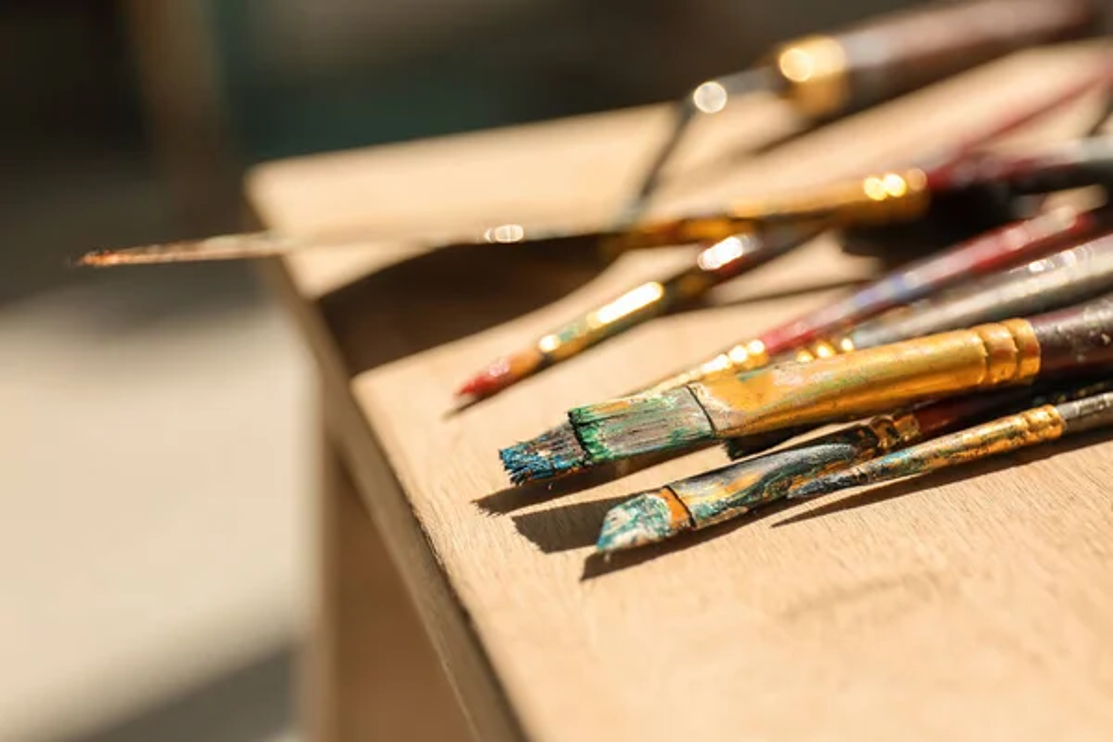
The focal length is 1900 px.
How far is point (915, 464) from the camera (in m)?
0.232
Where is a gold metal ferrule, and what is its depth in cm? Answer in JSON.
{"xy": [870, 379], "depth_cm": 23.4}
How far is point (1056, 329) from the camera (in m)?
0.237
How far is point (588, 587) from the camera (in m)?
0.219
